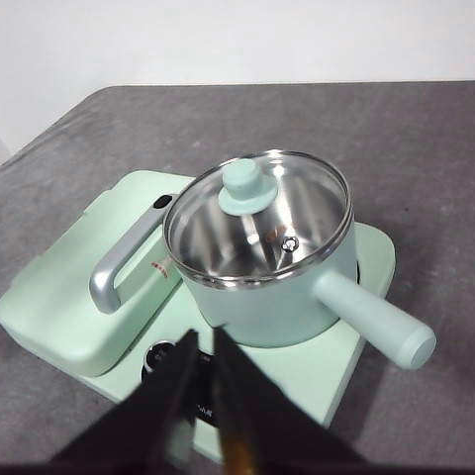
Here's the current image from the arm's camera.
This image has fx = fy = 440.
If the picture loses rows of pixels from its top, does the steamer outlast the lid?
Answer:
yes
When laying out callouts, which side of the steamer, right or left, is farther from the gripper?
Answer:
right
